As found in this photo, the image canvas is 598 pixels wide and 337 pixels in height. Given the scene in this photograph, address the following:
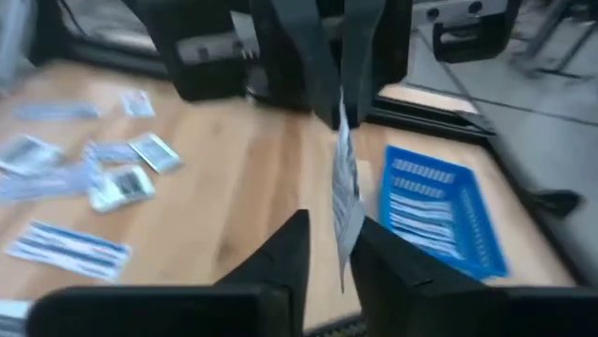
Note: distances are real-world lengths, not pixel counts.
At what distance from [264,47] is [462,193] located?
12.82 inches

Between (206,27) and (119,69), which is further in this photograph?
(119,69)

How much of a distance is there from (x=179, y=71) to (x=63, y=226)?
0.696 feet

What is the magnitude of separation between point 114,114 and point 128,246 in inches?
8.62

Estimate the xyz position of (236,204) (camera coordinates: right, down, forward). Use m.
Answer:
(-0.069, 0.040, 0.341)

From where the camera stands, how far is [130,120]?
411 millimetres

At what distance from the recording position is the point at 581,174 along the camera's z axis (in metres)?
2.404

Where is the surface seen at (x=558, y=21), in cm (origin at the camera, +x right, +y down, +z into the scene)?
(352.9, -199.5, 412.9)

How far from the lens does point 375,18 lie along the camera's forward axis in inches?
4.85

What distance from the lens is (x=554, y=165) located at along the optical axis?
96.00 inches

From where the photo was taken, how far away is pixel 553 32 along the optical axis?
164.73 inches

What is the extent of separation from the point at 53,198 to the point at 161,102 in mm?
203

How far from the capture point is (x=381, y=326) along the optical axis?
3.05 inches

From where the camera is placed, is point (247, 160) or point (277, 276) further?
point (247, 160)

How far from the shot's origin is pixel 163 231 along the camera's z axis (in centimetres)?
29.8

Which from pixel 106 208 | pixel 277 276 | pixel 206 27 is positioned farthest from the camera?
pixel 106 208

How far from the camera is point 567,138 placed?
2831 millimetres

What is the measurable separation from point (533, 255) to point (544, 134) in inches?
125.31

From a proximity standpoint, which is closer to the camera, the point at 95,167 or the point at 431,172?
the point at 95,167

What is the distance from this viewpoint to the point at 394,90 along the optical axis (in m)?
0.653

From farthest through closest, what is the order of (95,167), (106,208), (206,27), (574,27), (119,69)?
(574,27)
(119,69)
(95,167)
(106,208)
(206,27)

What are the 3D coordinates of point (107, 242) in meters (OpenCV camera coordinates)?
(-0.174, 0.067, 0.278)

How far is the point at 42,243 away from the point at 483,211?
0.425m
